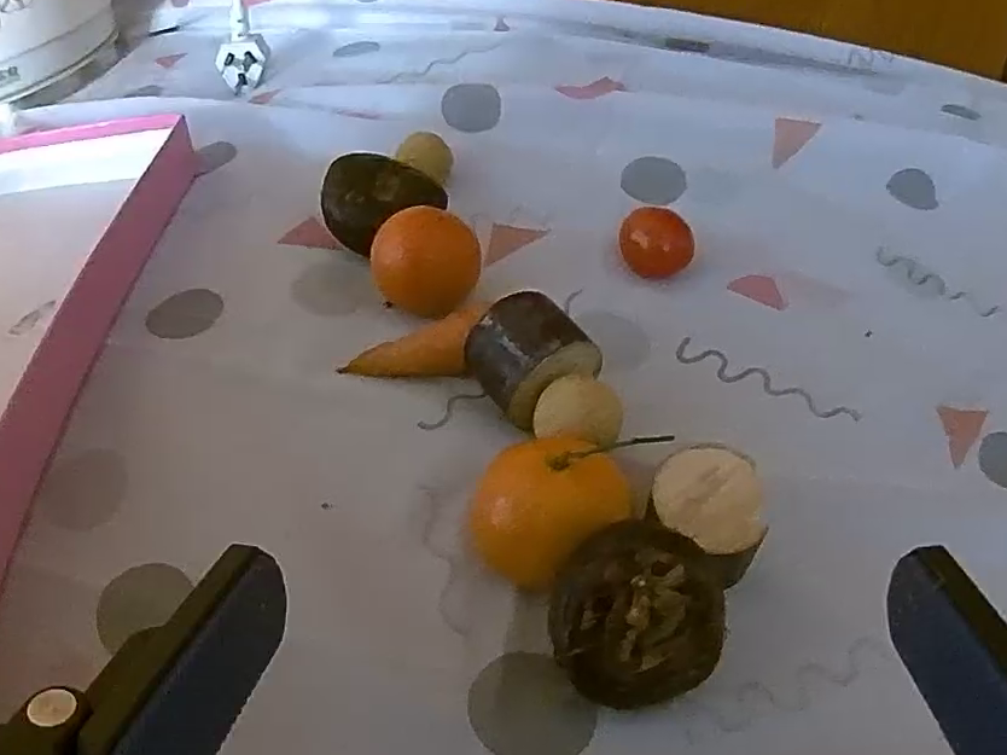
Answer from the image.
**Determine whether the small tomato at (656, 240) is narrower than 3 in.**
yes

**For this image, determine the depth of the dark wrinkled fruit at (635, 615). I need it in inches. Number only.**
6.0

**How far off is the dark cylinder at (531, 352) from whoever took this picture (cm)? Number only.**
21.4

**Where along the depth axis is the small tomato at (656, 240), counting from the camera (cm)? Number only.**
28.6

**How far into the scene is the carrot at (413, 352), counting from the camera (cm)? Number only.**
23.7

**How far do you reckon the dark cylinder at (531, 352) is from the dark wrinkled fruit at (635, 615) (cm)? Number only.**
8.6

